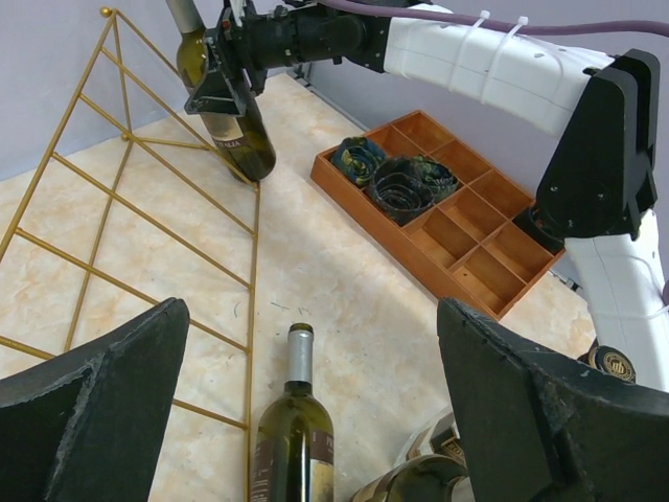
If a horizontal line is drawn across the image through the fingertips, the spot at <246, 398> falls below it.
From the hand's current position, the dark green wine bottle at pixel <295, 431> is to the left.
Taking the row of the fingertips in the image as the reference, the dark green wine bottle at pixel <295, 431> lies below it.
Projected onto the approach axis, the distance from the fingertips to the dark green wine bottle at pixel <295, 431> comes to 59 mm.
